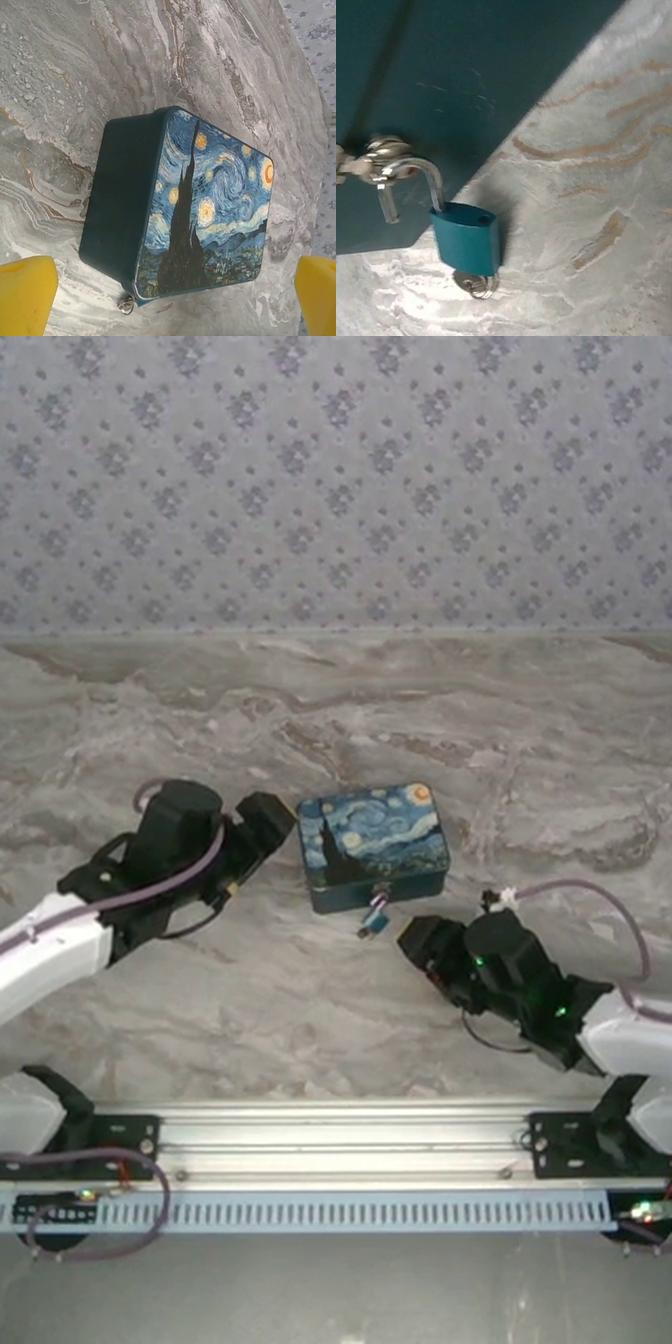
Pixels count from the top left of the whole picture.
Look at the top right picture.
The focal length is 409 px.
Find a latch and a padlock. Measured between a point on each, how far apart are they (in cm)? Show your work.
Latch: pixel (347, 166), depth ≈ 12.4 cm
Padlock: pixel (464, 239), depth ≈ 14.1 cm
Difference across the image ≈ 4.2 cm
Depth difference = 14.1 − 12.4 = 1.7 cm
Straight-line distance = √(difference across the image² + depth difference²) = √(4.2² + 1.7²) = 4.5 cm
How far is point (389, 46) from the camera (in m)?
0.10
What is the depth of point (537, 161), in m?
0.14
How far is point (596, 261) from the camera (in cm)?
12.0
